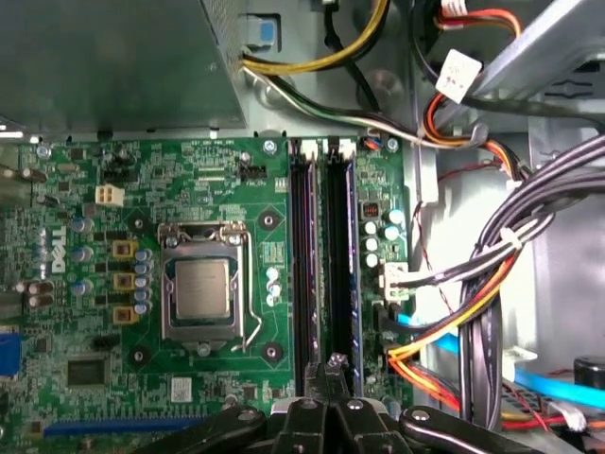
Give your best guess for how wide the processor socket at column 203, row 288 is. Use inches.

1.2 inches

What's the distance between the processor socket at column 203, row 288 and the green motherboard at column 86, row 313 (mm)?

70 millimeters

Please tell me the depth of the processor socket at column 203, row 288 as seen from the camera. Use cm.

20.9 centimeters

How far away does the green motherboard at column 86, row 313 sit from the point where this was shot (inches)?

8.3 inches

